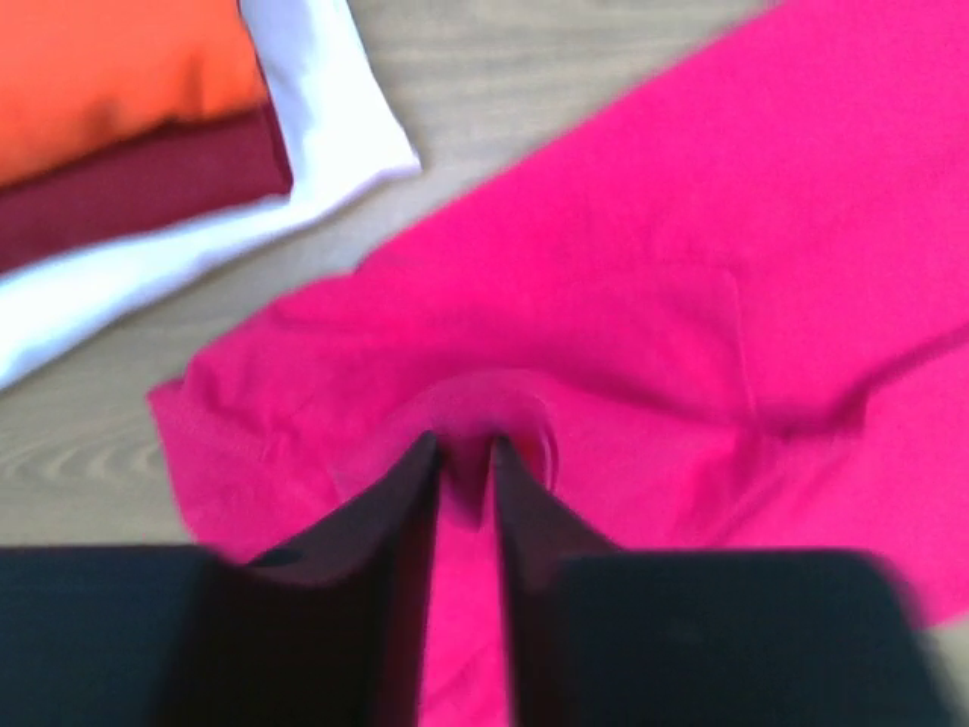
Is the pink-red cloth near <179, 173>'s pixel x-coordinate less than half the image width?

Yes

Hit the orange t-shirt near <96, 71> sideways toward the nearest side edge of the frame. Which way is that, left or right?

Left

